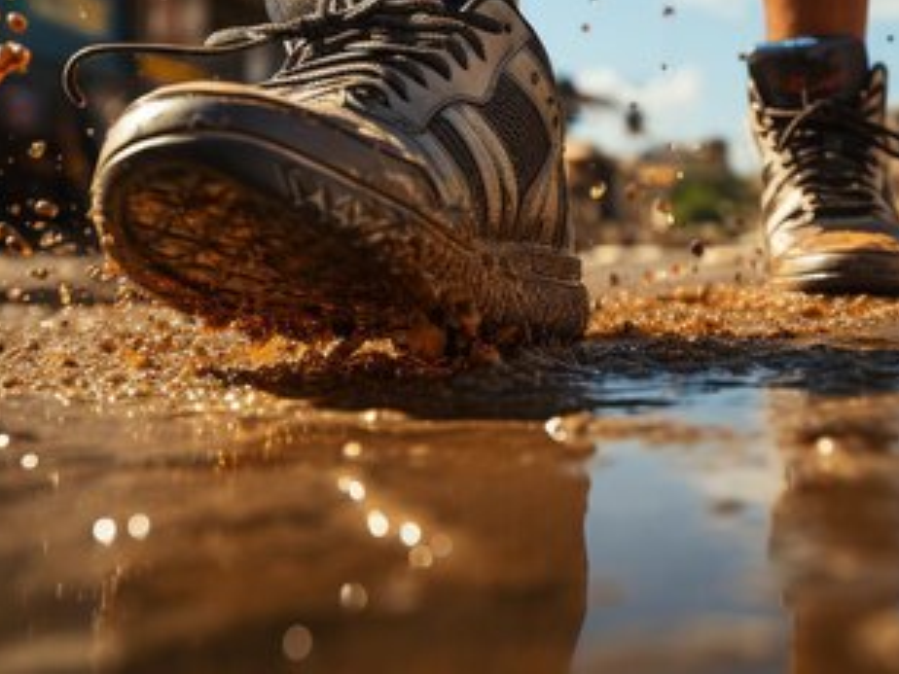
Determine the distance from the shoe sole at (316, 246) to the sneaker at (360, 150). (Unit: m)
=> about 0.038 m
Need depth of the shoe sole at (316, 246) from the camera. (Unit: m)
=> about 0.622 m
How far does the shoelace at (342, 30) lie from the point of view of this shot in m?
=> about 0.682 m
